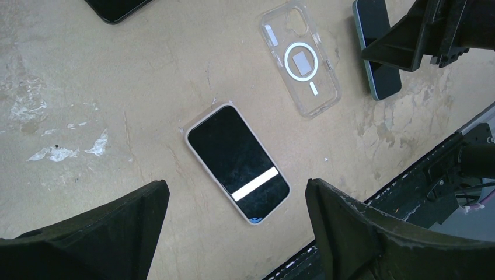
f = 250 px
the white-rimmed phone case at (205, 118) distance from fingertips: 16.2 centimetres
